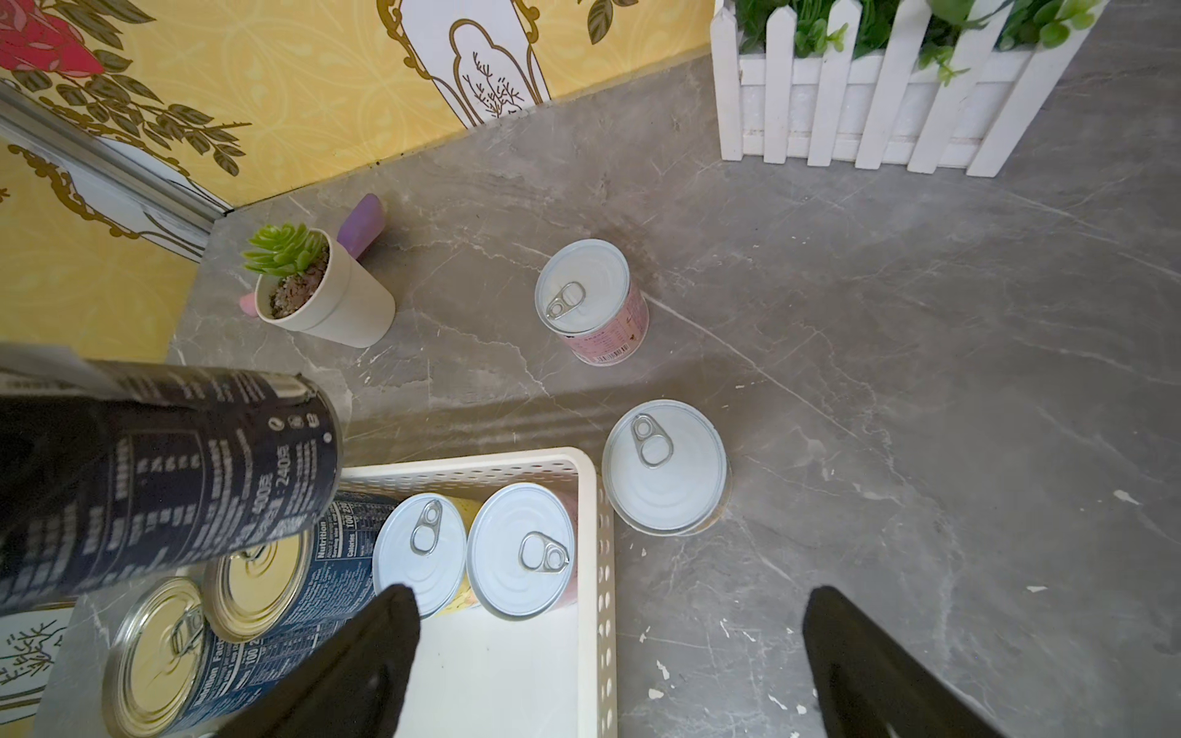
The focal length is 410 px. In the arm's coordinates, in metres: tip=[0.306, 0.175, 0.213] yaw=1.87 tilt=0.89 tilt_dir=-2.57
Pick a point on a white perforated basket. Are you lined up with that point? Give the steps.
White perforated basket: at (502, 678)
Where the gripper would land if lowered straight down: (703, 571)
Offset right in the image ≈ -0.147 m
Offset up in the image ≈ -0.069 m
Image right, in the arm's axes = (cos(yaw), sin(yaw)) = (cos(1.87), sin(1.87)) = (-0.295, 0.956)
Image up, in the arm's axes = (-sin(yaw), cos(yaw)) = (-0.956, -0.295)
Move = offset right × image right + offset up × image up = -0.147 × (-0.295, 0.956) + (-0.069) × (-0.956, -0.295) = (0.109, -0.120) m
Target = tip + move = (0.306, 0.175) + (0.109, -0.120) = (0.415, 0.055) m
Length of the move = √(0.109² + (-0.120)²) = 0.162 m
Lined up (within 0.02 m)? 0.162 ≥ 0.02, so no
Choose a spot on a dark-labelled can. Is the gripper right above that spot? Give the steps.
Dark-labelled can: at (301, 580)
Where the gripper would land if lowered straight down: (703, 571)
Offset right in the image ≈ -0.220 m
Offset up in the image ≈ -0.007 m
Image right, in the arm's axes = (cos(yaw), sin(yaw)) = (cos(1.87), sin(1.87)) = (-0.295, 0.956)
Image up, in the arm's axes = (-sin(yaw), cos(yaw)) = (-0.956, -0.295)
Move = offset right × image right + offset up × image up = -0.220 × (-0.295, 0.956) + (-0.007) × (-0.956, -0.295) = (0.072, -0.208) m
Target = tip + move = (0.306, 0.175) + (0.072, -0.208) = (0.378, -0.033) m
Length of the move = √(0.072² + (-0.208)²) = 0.220 m
Lined up (within 0.02 m)? 0.220 ≥ 0.02, so no
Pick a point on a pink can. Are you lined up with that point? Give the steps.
Pink can: at (588, 301)
Where the gripper would land if lowered straight down: (703, 571)
Offset right in the image ≈ -0.064 m
Offset up in the image ≈ 0.170 m
Image right, in the arm's axes = (cos(yaw), sin(yaw)) = (cos(1.87), sin(1.87)) = (-0.295, 0.956)
Image up, in the arm's axes = (-sin(yaw), cos(yaw)) = (-0.956, -0.295)
Move = offset right × image right + offset up × image up = -0.064 × (-0.295, 0.956) + 0.170 × (-0.956, -0.295) = (-0.144, -0.111) m
Target = tip + move = (0.306, 0.175) + (-0.144, -0.111) = (0.162, 0.064) m
Length of the move = √((-0.144)² + (-0.111)²) = 0.182 m
Lined up (within 0.02 m)? 0.182 ≥ 0.02, so no
